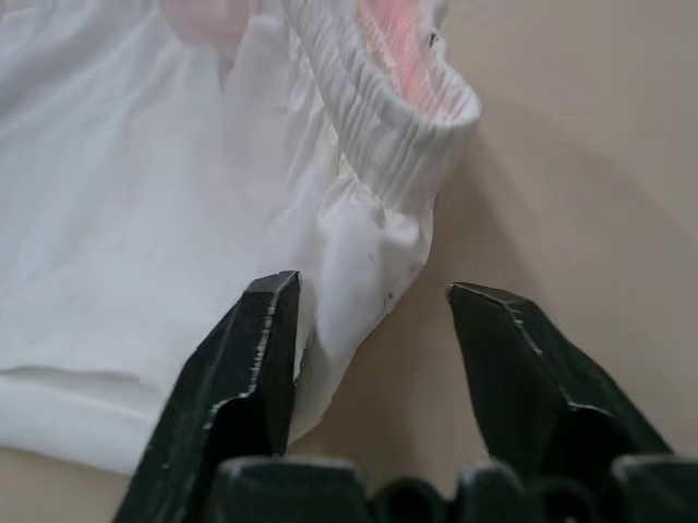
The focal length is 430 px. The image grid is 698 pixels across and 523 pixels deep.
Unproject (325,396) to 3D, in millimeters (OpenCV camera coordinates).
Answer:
(-4, 30, 94)

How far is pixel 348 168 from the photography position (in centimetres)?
10.5

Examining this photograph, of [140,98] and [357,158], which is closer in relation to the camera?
[357,158]

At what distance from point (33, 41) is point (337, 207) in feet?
0.777

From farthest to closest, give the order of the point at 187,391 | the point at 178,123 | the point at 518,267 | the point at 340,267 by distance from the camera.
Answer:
the point at 178,123, the point at 518,267, the point at 340,267, the point at 187,391

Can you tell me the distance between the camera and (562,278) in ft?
0.416

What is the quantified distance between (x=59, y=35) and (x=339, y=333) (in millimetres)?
246

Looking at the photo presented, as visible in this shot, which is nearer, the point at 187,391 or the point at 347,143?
the point at 187,391

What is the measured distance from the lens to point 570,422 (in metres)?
0.062

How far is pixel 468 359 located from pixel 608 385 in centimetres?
2.8

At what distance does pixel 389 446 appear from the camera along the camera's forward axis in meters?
0.097

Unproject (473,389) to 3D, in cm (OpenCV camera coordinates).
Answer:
(2.6, 2.6, 8.5)

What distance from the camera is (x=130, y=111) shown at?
7.86 inches

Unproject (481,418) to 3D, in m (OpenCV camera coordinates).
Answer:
(0.026, 0.030, 0.082)

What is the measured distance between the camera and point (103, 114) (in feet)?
0.662

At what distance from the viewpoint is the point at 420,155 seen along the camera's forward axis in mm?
87

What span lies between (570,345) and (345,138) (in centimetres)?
6.4

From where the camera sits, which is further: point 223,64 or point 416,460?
point 223,64

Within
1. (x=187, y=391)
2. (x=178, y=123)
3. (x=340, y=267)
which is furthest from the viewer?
(x=178, y=123)

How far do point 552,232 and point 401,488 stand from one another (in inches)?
3.95

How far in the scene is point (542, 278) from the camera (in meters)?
0.127

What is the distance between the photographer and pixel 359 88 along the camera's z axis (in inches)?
3.66
